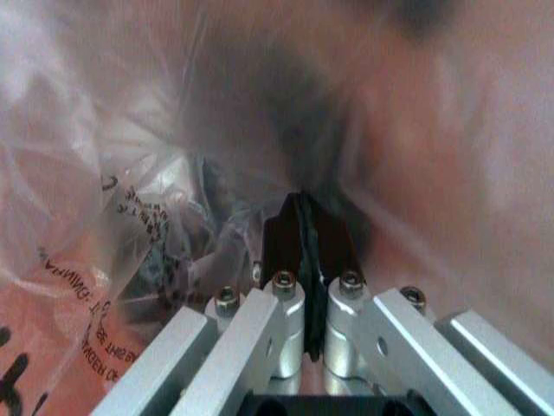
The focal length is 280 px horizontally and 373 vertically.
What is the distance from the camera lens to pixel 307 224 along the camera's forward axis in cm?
11.9

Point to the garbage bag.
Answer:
(173, 156)
